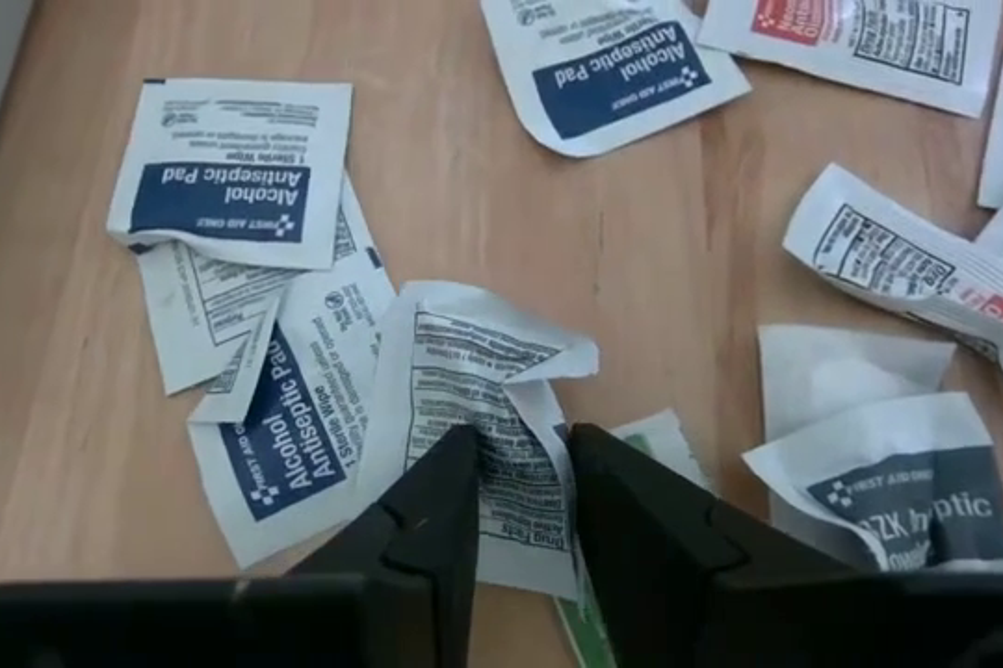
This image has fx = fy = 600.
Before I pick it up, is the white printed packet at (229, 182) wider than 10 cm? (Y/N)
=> N.
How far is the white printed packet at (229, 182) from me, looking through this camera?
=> About 13.4 cm.
